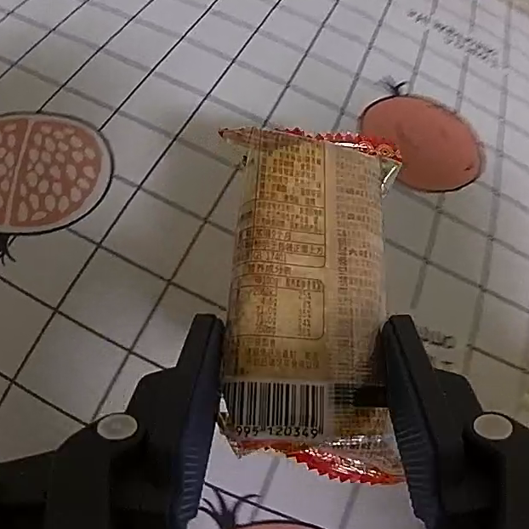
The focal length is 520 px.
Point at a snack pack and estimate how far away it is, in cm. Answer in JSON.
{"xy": [307, 285], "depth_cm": 11.7}
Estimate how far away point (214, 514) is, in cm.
14.0
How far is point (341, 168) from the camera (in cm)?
13.7
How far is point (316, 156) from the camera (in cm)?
13.7
